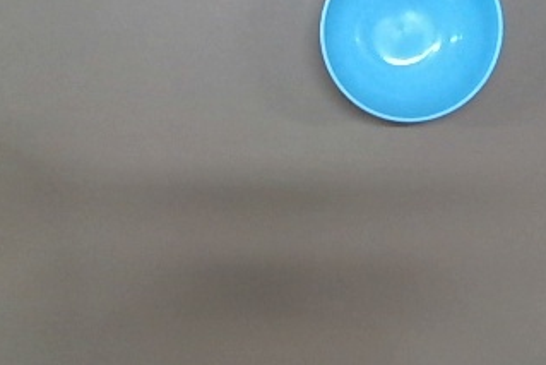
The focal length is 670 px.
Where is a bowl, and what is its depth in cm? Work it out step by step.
Position in the image: (411, 14)
Edges: (320, 29), (502, 29)
Span in the image = 502 − 320 = 182 px
True span ≈ 13.4 cm
Distance = focal length × true span / span in the image = 670 × 13.4 / 182 = 49.3 cm
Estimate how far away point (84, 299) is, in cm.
58.3
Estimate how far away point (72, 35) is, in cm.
54.1
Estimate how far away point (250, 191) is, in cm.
56.2
